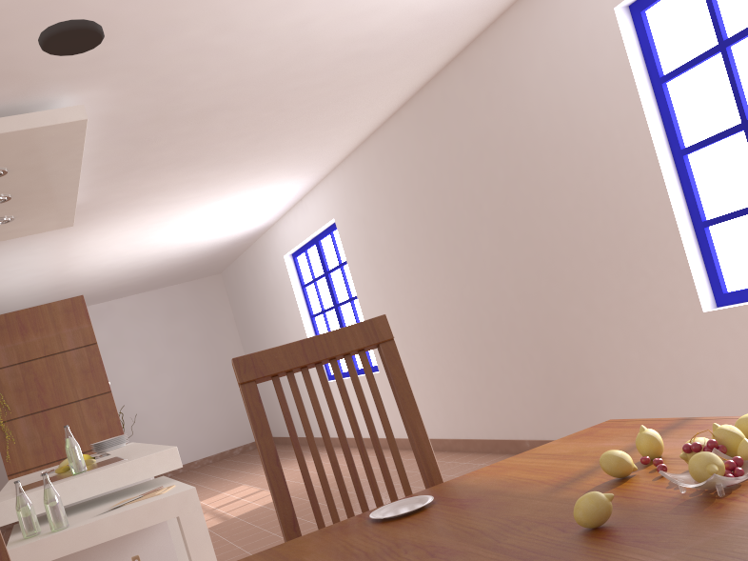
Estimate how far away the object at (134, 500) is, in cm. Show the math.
Edge pixels: (106, 511), (172, 485)
Physical size ≈ 29.9 cm
Size in pixels = sqrt((172 - 106)^2 + (511 - 485)^2) = 71 px
Focal length ≈ 840 px
Depth = focal length * physical size / size in pixels = 840 * 29.9 / 71 = 353.7 cm
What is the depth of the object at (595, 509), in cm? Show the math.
Edge pixels: (573, 509), (612, 509)
Physical size ≈ 4.5 cm
Size in pixels = 612 - 573 = 39 px
Depth = focal length * physical size / size in pixels = 840 * 4.5 / 39 = 96.9 cm
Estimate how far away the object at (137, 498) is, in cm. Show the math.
Edge pixels: (112, 506), (173, 485)
Physical size ≈ 27.6 cm
Size in pixels = sqrt((173 - 112)^2 + (506 - 485)^2) = 65 px
Depth = focal length * physical size / size in pixels = 840 * 27.6 / 65 = 356.7 cm
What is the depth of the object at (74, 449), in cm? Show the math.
Edge pixels: (65, 425), (79, 473)
Physical size ≈ 23.2 cm
Size in pixels = sqrt((79 - 65)^2 + (473 - 425)^2) = 50 px
Depth = focal length * physical size / size in pixels = 840 * 23.2 / 50 = 389.8 cm
